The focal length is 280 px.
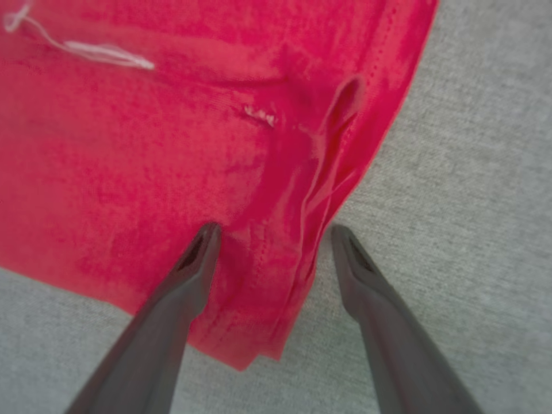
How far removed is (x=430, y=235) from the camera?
92 millimetres

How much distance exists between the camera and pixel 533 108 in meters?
0.084

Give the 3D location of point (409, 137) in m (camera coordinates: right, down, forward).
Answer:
(0.041, -0.021, 0.087)

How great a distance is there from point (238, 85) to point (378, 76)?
41mm

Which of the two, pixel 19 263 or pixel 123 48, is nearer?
pixel 123 48

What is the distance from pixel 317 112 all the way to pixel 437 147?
3.9 centimetres

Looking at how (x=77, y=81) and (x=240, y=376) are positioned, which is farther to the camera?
(x=240, y=376)

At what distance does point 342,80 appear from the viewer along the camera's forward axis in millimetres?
82

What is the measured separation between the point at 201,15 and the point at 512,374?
0.159 meters

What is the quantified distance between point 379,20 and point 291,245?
7.0 centimetres

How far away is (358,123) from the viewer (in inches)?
3.35

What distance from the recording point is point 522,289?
0.307 ft

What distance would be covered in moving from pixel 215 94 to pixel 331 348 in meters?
0.097

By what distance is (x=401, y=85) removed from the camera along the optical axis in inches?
3.27

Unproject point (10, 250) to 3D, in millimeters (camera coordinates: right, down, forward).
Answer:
(-106, 17, 105)

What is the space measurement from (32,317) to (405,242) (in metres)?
0.155

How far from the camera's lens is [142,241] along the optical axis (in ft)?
0.327

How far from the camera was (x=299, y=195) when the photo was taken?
0.088m

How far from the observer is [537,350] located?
97mm

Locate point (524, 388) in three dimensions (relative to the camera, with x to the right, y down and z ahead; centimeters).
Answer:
(8.9, 6.6, 10.0)
